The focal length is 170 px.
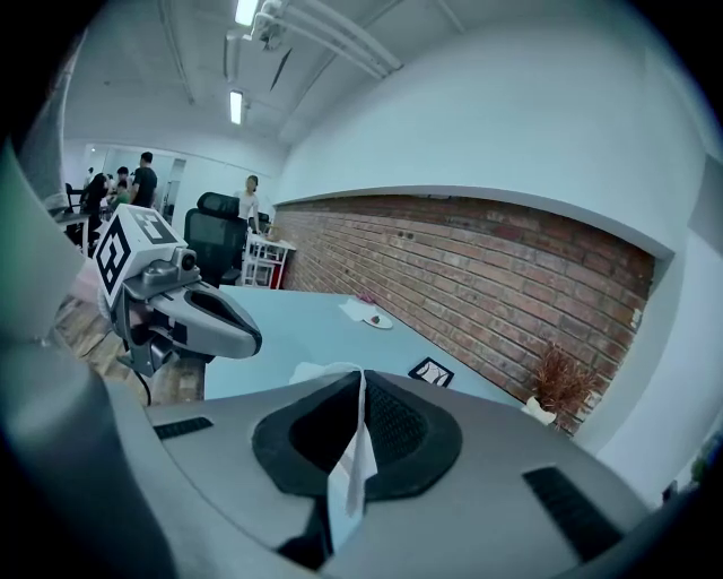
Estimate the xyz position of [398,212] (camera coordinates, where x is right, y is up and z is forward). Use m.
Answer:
(0.201, 0.470, 0.977)

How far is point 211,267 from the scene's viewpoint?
3.312ft

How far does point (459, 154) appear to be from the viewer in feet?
1.86

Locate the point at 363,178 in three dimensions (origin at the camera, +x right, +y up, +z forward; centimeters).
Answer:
(-1.5, 76.9, 105.8)

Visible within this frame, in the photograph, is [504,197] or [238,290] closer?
[504,197]

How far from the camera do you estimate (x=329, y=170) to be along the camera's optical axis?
149.7cm

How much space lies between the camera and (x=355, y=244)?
1.27m

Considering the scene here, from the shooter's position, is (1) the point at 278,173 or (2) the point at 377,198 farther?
(1) the point at 278,173

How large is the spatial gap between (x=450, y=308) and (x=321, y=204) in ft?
5.83

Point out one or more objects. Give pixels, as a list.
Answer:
- tissue [353, 458]

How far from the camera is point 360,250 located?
3.971ft

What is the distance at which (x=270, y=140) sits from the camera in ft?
10.38

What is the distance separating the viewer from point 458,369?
22.56 inches

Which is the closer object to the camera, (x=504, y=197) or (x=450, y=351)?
(x=504, y=197)

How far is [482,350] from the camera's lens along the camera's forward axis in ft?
1.90

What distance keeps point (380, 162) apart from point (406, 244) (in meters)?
0.58

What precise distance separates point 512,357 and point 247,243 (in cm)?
284.2

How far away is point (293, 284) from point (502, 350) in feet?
7.56
